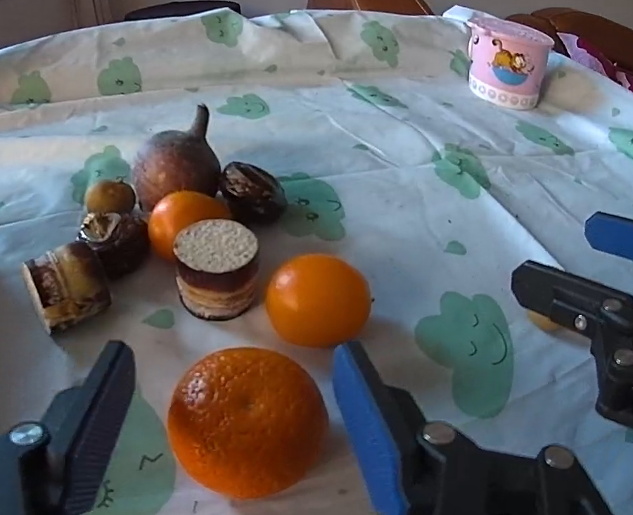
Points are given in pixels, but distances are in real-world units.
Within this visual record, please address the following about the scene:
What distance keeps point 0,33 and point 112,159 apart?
1686 mm

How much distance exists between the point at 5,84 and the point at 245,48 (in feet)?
0.809

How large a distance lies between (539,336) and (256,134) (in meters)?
0.229

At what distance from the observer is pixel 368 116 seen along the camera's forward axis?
33.3cm

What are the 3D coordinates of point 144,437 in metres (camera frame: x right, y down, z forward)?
(-0.055, 0.061, 0.126)

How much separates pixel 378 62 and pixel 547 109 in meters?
0.207

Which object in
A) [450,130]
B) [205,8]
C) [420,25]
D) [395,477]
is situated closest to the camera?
[395,477]

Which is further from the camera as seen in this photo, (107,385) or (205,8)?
(205,8)

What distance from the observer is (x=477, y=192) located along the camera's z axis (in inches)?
10.13

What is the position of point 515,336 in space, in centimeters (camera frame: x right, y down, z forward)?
(9.0, 3.5, 17.6)

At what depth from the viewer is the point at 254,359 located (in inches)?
4.61

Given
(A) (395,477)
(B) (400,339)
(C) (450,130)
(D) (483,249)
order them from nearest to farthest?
1. (A) (395,477)
2. (B) (400,339)
3. (D) (483,249)
4. (C) (450,130)

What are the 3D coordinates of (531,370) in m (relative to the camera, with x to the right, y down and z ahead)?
(0.093, 0.047, 0.163)

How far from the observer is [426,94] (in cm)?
40.7

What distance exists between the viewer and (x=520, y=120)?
15.34 inches

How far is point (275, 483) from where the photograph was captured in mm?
104

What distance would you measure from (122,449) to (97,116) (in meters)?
0.297

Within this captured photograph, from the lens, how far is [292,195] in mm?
245

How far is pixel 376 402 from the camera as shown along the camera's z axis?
0.090 meters

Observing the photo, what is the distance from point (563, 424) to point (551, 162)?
249 mm

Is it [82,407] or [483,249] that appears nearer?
[82,407]

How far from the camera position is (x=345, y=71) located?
1.378 feet
